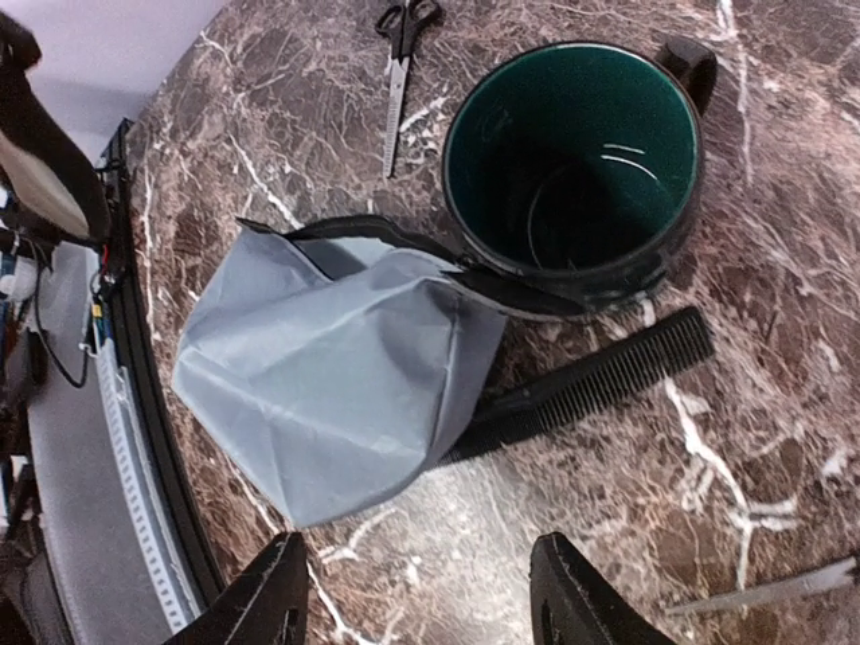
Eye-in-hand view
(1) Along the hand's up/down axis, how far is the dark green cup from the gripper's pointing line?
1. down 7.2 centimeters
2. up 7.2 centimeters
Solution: 2
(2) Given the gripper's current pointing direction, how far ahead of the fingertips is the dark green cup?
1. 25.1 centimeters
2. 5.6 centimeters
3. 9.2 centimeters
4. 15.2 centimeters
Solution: 4
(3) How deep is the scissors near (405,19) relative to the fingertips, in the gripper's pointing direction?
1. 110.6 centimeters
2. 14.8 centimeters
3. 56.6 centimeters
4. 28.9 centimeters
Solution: 4
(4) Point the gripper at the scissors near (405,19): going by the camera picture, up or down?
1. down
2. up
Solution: 2
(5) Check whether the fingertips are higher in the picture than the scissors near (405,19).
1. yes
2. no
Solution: 2
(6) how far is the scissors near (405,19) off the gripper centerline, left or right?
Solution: left 1.0 centimeters
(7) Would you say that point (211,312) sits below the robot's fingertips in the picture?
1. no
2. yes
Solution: 1
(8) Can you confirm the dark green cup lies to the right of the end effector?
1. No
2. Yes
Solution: 2
